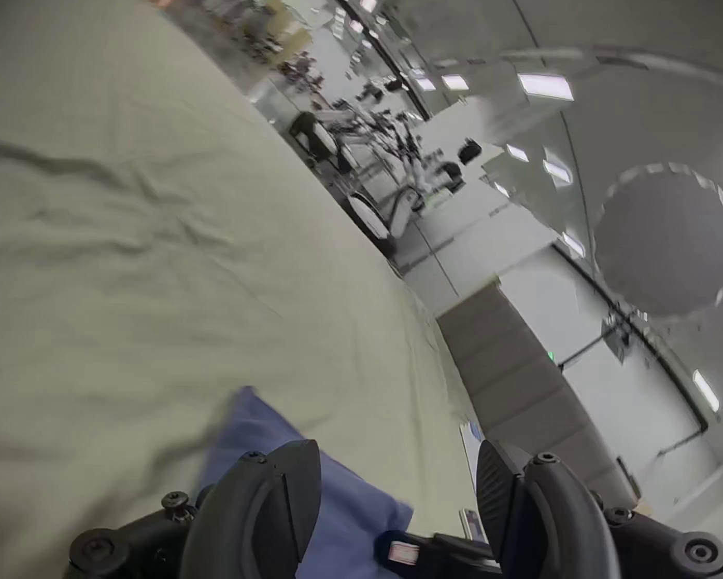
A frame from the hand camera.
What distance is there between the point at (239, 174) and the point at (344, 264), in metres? About 0.316 m.
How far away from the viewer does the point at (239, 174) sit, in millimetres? Maybe 469 mm.
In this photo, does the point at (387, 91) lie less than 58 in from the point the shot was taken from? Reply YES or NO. NO
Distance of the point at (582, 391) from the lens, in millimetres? 5617 mm.
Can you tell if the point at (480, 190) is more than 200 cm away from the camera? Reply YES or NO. YES
